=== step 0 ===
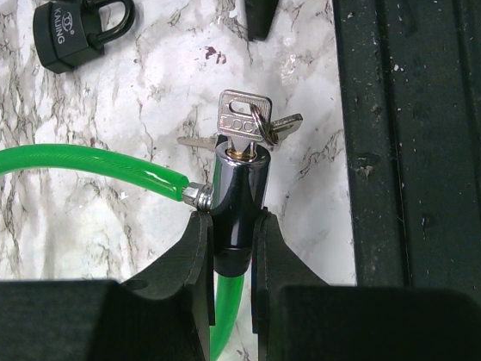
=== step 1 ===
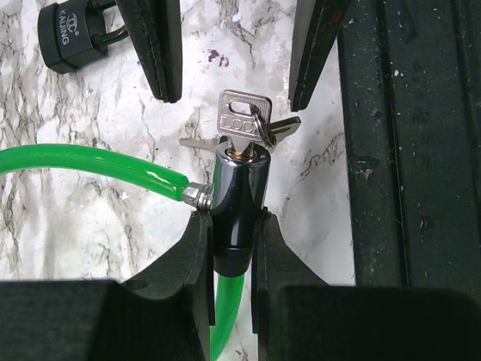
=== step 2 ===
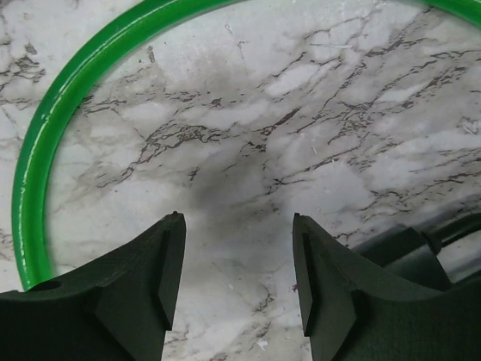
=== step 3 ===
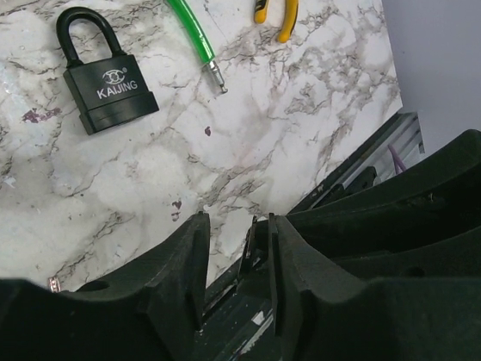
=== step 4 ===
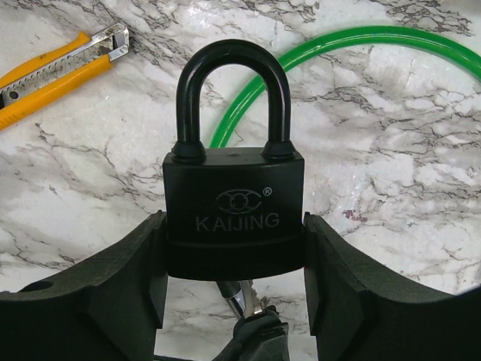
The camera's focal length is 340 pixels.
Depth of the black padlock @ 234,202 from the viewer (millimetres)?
Close to 124 mm.

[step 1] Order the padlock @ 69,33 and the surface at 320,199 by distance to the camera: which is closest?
Closer: the surface at 320,199

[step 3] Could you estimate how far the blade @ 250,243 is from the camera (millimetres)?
Its depth is about 179 mm.

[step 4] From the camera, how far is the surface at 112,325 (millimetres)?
Estimated at 80 mm.

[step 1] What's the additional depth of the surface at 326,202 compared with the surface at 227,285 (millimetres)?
by 66 mm

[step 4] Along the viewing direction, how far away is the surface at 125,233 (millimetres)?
Estimated at 303 mm.

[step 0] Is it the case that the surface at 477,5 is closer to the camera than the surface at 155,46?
yes

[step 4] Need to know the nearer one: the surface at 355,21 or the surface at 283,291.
The surface at 355,21 is closer to the camera.

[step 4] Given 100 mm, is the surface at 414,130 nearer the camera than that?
no

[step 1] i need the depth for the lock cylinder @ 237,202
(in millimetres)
128 mm, roughly.

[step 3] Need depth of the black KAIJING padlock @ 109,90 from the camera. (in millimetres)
250 mm or so.

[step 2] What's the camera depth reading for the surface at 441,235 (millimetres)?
The depth is 155 mm.

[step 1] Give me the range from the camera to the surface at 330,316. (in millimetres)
32 mm, roughly.

